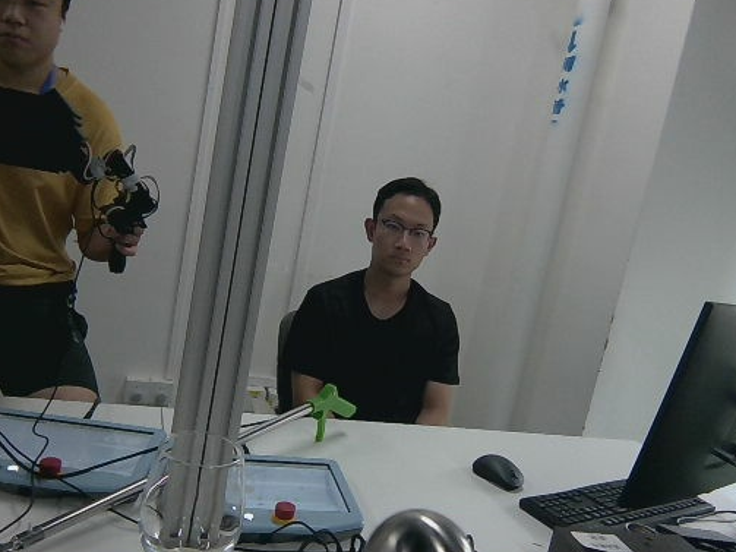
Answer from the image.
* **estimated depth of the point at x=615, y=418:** 2.43 m
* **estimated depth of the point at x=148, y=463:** 1.04 m
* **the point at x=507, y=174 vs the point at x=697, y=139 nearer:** the point at x=697, y=139
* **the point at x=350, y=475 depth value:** 1.20 m
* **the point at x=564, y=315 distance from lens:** 2.53 m
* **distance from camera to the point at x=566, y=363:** 2.50 m
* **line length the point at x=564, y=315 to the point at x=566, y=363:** 0.18 m
